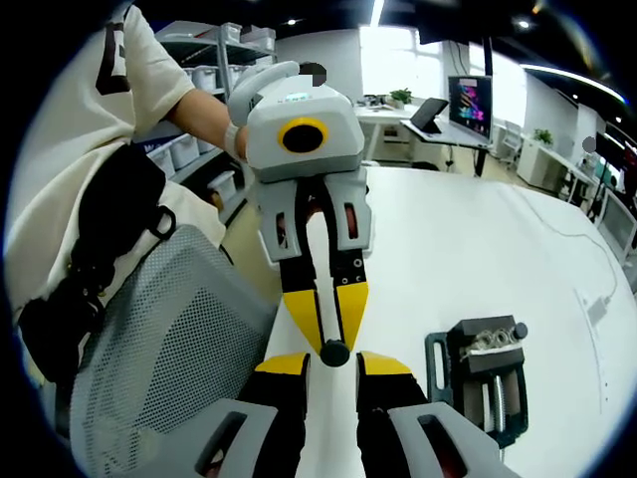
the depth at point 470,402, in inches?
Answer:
5.1 in
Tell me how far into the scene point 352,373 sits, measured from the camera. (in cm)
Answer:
19.7 cm
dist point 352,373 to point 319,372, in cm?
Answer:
3.5 cm
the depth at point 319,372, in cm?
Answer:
20.0 cm
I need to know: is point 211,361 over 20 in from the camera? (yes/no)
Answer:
no
